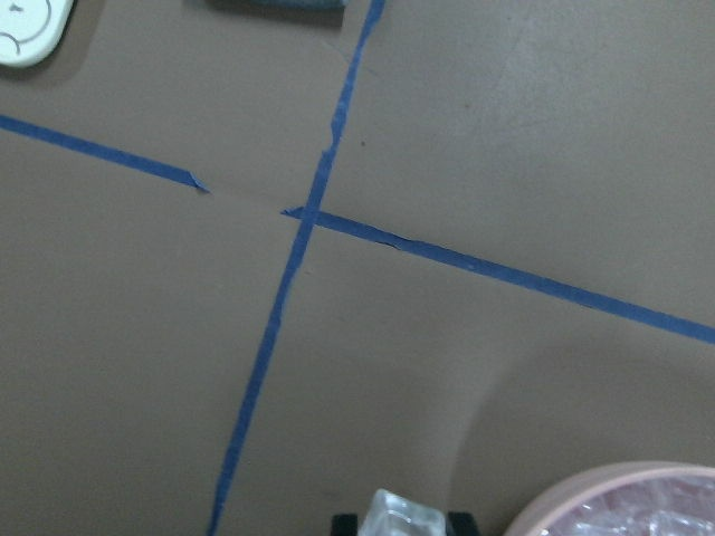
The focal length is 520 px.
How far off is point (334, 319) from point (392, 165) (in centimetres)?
11.2

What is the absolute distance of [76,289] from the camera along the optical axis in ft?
1.202

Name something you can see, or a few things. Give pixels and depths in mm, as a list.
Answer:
- ice cube (406,509): 171 mm

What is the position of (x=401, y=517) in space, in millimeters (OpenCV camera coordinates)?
(14, 81, 166)

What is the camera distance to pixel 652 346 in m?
0.329

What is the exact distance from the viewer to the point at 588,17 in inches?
13.70

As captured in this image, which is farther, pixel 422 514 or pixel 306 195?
pixel 306 195

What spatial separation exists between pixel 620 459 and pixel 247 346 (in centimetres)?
25.2

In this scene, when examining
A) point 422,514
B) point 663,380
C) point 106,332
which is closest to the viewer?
point 422,514

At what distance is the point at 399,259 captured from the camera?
34.8cm

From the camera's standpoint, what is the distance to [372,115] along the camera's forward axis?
35.7 centimetres

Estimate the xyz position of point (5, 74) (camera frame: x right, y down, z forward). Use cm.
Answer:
(-26.4, -14.4, 38.3)

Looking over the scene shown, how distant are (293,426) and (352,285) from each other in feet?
0.336

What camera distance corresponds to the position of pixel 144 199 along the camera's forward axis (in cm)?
36.7

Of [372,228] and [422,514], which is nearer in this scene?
[422,514]

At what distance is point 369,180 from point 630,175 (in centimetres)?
17.2

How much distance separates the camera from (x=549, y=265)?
339 millimetres

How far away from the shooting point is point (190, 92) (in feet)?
1.213
